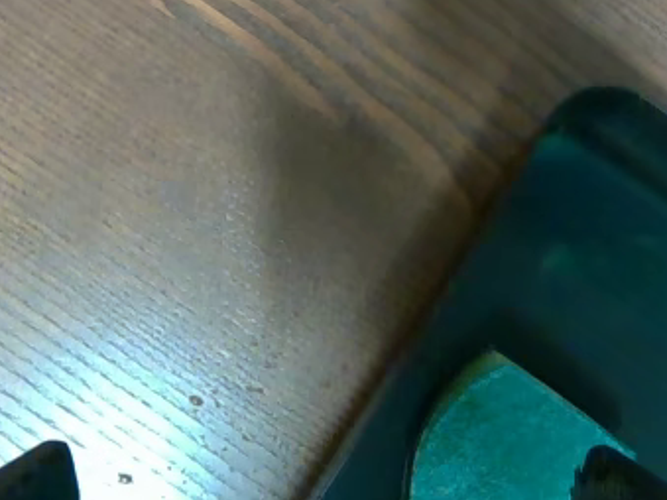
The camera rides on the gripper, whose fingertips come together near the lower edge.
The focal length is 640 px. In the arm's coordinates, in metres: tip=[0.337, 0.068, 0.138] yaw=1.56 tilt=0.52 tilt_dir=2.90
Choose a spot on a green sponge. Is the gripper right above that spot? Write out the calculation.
Green sponge: pixel (508, 439)
Where the gripper would land: (273, 359)
Gap right in the picture ≈ 0.081 m
Gap up in the picture ≈ -0.025 m
Picture right, in the arm's axes = (cos(yaw), sin(yaw)) = (cos(1.56), sin(1.56)) = (0.011, 1.000)
Picture up, in the arm's axes = (-sin(yaw), cos(yaw)) = (-1.000, 0.011)
Move = gap right · picture right + gap up · picture up = 0.081 · (0.011, 1.000) + (-0.025) · (-1.000, 0.011) = (0.026, 0.081) m
Target = tip + move = (0.337, 0.068) + (0.026, 0.081) = (0.363, 0.149) m
Distance to move = √(0.026² + 0.081²) = 0.085 m
Lined up (within 0.02 m)? 0.085 ≥ 0.02, so no
